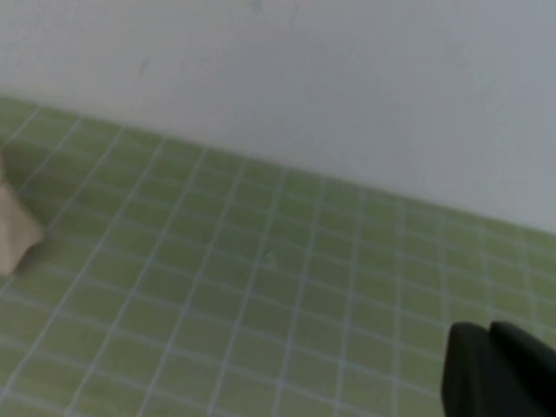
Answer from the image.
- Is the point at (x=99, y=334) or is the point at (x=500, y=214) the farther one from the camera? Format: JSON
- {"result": "point at (x=500, y=214)"}
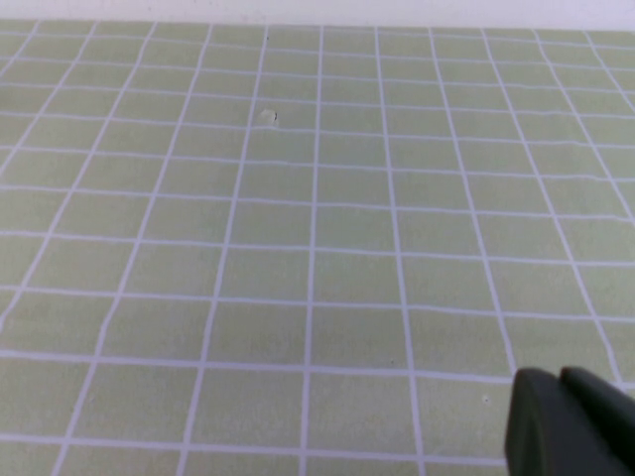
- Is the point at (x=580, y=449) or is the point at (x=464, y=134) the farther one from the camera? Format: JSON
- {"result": "point at (x=464, y=134)"}
